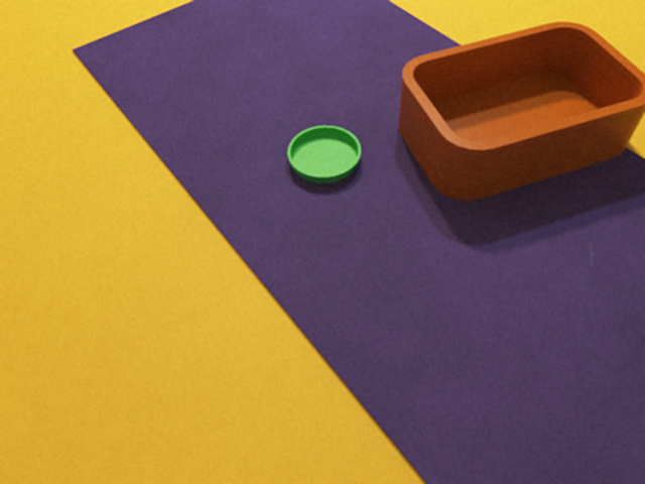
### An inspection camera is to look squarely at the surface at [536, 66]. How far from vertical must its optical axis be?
90 deg

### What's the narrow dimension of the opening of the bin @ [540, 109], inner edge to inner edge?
9 centimeters

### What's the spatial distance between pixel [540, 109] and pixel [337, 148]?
16 centimeters

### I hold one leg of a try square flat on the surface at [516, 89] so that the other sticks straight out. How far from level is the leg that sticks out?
90 deg

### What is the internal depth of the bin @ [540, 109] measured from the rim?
4 centimeters

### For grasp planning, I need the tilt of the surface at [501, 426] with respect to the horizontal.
0 deg

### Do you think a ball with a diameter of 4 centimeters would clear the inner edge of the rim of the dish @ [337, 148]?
yes

